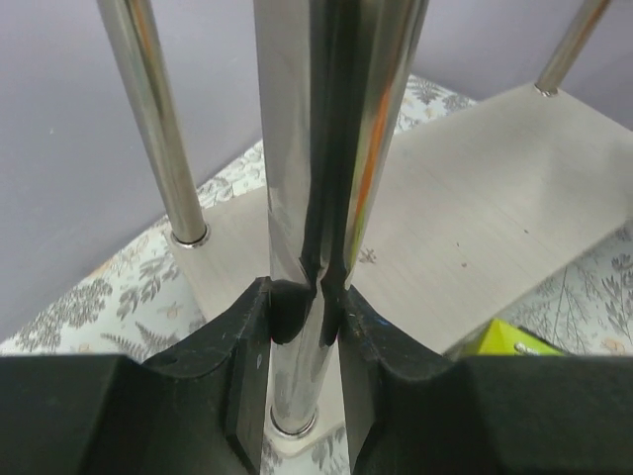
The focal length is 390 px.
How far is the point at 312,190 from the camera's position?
0.079 metres

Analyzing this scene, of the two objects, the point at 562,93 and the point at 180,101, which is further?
the point at 562,93

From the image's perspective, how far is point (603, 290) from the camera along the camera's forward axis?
15.00 inches

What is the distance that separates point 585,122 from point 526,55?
19.0cm

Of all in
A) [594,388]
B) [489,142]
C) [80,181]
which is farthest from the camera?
[489,142]

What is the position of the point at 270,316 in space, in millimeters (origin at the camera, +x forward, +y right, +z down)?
(125, -12, 24)

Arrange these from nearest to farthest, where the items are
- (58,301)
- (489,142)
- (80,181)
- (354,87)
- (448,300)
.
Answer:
(354,87) < (448,300) < (80,181) < (58,301) < (489,142)

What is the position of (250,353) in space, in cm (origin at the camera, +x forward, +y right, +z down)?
(8.6, -1.3, 2.5)

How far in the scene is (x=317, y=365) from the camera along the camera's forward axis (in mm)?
143

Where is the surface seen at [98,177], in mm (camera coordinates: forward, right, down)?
(327, -179, -54)

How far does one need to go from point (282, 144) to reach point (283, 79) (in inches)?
0.54

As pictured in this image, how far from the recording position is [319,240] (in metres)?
0.090

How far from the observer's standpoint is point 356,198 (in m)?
0.081

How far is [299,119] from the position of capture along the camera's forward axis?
69 millimetres

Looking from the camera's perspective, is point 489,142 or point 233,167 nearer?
point 489,142

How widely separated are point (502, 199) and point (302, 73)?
1.048 ft

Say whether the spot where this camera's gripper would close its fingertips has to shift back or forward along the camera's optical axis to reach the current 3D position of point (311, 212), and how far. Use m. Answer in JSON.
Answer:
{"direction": "back", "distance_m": 0.065}

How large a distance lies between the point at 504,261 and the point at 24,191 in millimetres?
364

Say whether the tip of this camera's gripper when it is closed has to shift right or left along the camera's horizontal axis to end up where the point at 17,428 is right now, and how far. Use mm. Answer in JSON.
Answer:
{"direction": "left", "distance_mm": 21}

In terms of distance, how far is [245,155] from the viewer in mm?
465

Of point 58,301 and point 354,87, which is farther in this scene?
point 58,301

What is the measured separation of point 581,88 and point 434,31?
0.727 feet

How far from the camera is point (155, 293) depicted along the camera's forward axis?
0.348m

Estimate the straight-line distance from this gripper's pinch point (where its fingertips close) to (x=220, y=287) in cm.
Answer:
13.9

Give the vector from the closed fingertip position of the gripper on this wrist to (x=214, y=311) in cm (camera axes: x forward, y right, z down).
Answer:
(11.3, -6.3, 2.9)

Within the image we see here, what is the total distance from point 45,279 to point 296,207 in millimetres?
333

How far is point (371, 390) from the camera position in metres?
0.063
